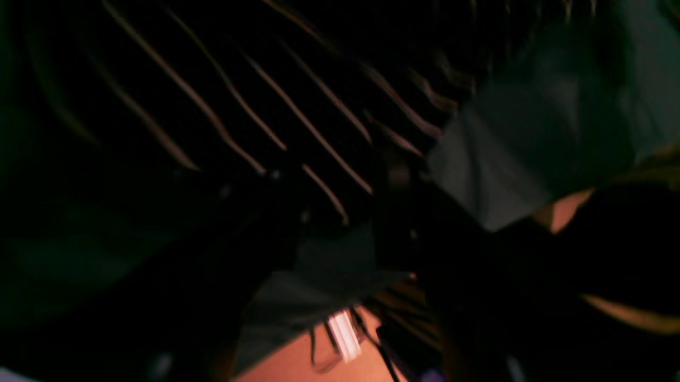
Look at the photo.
### Find a striped cloth. Give the pixel, then the depth in cm.
(239, 96), 17.9 cm

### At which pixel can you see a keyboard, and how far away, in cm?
I can't answer that: there isn't a keyboard in the photo.

